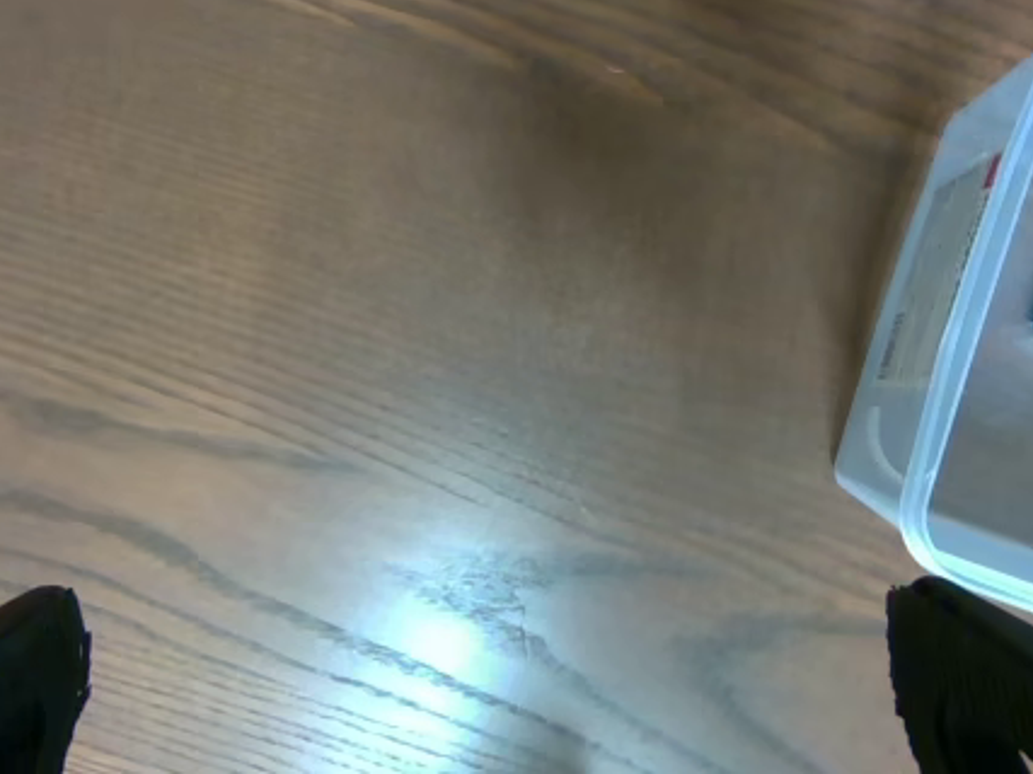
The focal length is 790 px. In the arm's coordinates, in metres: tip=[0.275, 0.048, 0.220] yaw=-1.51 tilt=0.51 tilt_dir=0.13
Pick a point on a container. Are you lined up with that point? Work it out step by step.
Container: at (1000, 448)
Going straight down, the gripper lands at: (532, 448)
Offset right in the picture ≈ 0.191 m
Offset up in the picture ≈ 0.003 m
Picture right, in the arm's axes = (cos(yaw), sin(yaw)) = (cos(-1.51), sin(-1.51)) = (0.061, -0.998)
Picture up, in the arm's axes = (-sin(yaw), cos(yaw)) = (0.998, 0.061)
Move = offset right × picture right + offset up × picture up = 0.191 × (0.061, -0.998) + 0.003 × (0.998, 0.061) = (0.015, -0.190) m
Target = tip + move = (0.275, 0.048) + (0.015, -0.190) = (0.290, -0.142) m
Distance to move = √(0.015² + (-0.190)²) = 0.191 m
Lined up (within 0.02 m)? 0.191 ≥ 0.02, so no
